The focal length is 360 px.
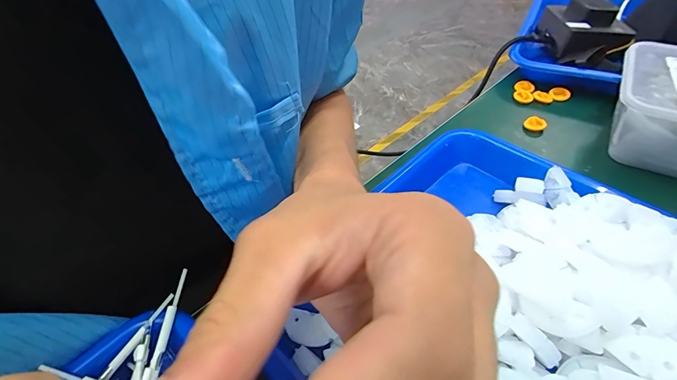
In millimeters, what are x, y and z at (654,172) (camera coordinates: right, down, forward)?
(267, -15, 303)

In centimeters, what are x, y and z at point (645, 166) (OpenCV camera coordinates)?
(25.9, -2.0, 30.2)

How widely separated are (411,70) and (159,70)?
1753 mm

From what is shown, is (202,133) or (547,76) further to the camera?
(547,76)

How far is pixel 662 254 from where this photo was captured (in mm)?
185

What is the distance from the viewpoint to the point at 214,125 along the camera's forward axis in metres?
0.146

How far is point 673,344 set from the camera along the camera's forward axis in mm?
163

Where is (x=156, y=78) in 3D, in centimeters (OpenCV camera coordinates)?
(-6.8, -4.1, 13.3)

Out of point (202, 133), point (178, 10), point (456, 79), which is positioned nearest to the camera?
point (178, 10)

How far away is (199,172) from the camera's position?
0.180 m

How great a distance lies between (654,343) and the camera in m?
0.164

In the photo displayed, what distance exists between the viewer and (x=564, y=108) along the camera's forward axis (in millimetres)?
371

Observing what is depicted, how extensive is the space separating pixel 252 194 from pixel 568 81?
358mm

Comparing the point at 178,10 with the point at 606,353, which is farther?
the point at 606,353

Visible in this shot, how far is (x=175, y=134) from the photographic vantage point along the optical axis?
156mm

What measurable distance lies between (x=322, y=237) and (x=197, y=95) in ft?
0.248

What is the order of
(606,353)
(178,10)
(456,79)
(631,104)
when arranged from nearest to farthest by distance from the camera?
(178,10), (606,353), (631,104), (456,79)

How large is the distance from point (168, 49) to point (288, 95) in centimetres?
8.7

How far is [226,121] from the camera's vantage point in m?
0.144

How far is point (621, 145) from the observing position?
0.304m

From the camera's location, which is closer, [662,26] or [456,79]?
[662,26]

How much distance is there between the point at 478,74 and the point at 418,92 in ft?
0.881

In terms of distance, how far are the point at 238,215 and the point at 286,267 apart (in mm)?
133
